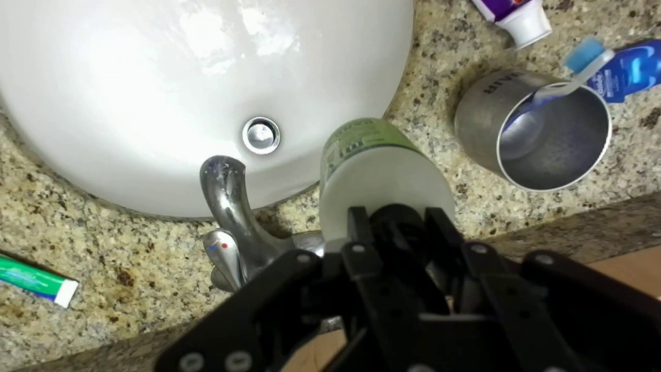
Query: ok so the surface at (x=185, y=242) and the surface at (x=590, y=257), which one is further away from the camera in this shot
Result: surface at (x=185, y=242)
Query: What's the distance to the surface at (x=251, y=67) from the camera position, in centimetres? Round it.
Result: 36
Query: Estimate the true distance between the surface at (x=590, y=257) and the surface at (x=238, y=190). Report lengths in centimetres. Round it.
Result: 32
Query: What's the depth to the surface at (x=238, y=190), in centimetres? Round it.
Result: 32
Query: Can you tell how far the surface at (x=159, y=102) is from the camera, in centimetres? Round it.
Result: 37
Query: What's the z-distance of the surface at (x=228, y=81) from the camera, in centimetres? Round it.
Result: 36
